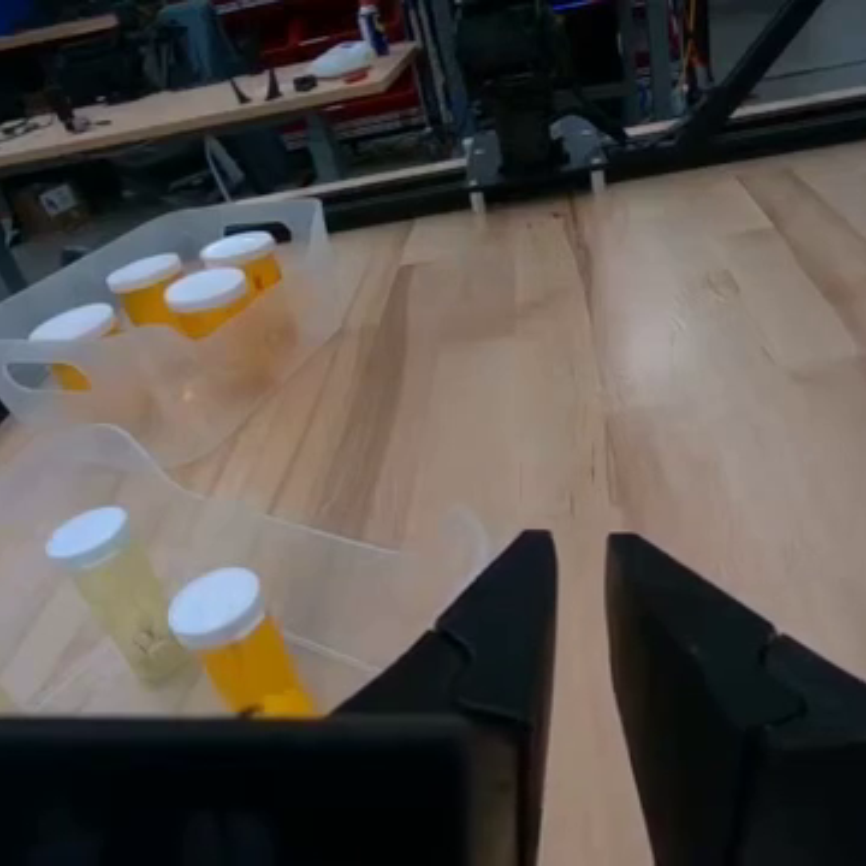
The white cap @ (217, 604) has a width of 2.6 cm.
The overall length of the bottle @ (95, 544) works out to 6.8 cm.
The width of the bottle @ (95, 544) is 2.4 cm.
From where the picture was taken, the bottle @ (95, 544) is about 25.7 cm away.
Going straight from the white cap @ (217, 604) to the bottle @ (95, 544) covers 6.8 cm.
